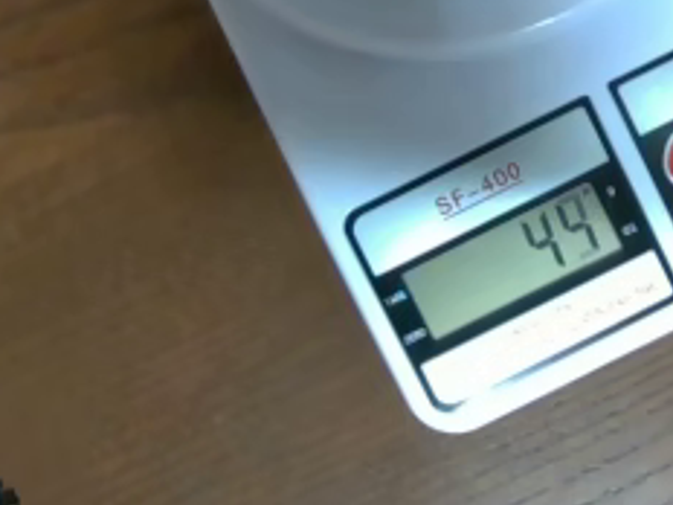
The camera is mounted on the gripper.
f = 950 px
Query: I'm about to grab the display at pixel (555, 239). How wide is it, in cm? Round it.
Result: ~2 cm.
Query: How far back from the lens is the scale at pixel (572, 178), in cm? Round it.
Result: ~23 cm.
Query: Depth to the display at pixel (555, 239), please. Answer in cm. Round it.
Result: ~23 cm.
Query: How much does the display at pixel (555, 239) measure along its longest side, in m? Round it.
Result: ~0.05 m.
